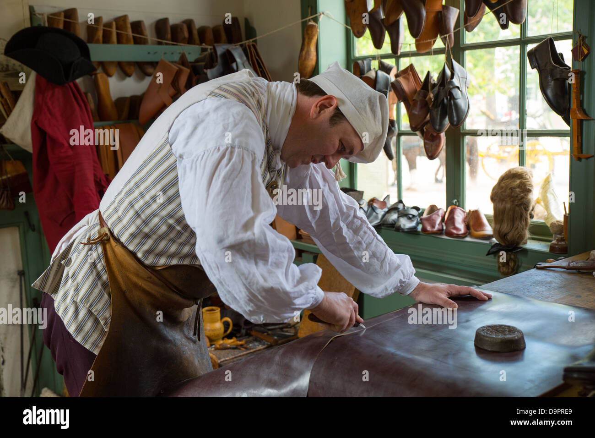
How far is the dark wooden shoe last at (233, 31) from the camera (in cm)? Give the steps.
Edge pixels: (230, 17), (237, 43)
Physical size across the line of sight ≈ 19.6 cm
Size in pixels = √((237 − 230)² + (43 − 17)²) = 27 px
Focal length ≈ 570 px
Depth = focal length × physical size ÷ size in pixels = 570 × 19.6 ÷ 27 = 413.8 cm
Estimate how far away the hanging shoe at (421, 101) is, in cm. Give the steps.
Edge pixels: (427, 71), (418, 131)
Physical size across the line of sight ≈ 32.8 cm
Size in pixels = √((427 − 418)² + (131 − 71)²) = 61 px
Depth = focal length × physical size ÷ size in pixels = 570 × 32.8 ÷ 61 = 306.5 cm
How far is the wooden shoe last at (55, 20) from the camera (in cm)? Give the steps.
Edge pixels: (61, 11), (61, 29)
Physical size across the line of sight ≈ 11.2 cm
Size in pixels = 29 − 11 = 18 px
Depth = focal length × physical size ÷ size in pixels = 570 × 11.2 ÷ 18 = 354.7 cm
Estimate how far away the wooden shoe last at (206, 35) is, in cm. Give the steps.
Edge pixels: (205, 25), (205, 45)
Physical size across the line of sight ≈ 14.3 cm
Size in pixels = 45 − 25 = 20 px
Depth = focal length × physical size ÷ size in pixels = 570 × 14.3 ÷ 20 = 407.6 cm
